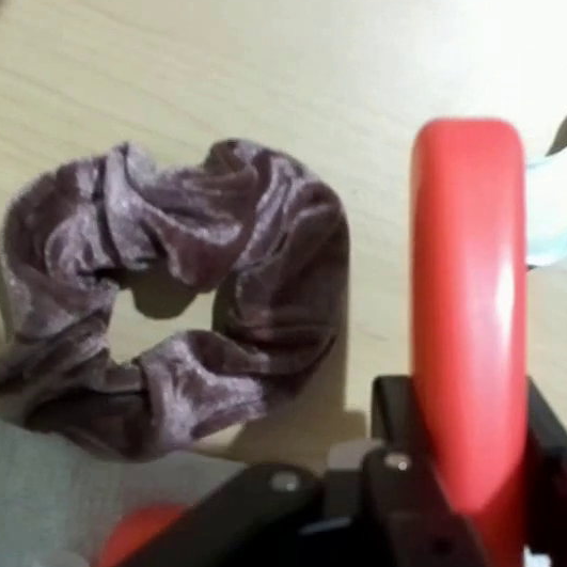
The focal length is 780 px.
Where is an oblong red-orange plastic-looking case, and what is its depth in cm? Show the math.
Location: (467, 151)
Edge pixels: (411, 357), (524, 356)
Span in the image = sqrt((524 - 411)^2 + (357 - 356)^2) = 113 px
Real span ≈ 2.0 cm
Distance from the camera = focal length * real span / span in the image = 780 * 2.0 / 113 = 13.8 cm
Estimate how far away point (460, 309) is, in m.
0.139
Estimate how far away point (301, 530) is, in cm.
11.7
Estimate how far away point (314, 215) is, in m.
0.217
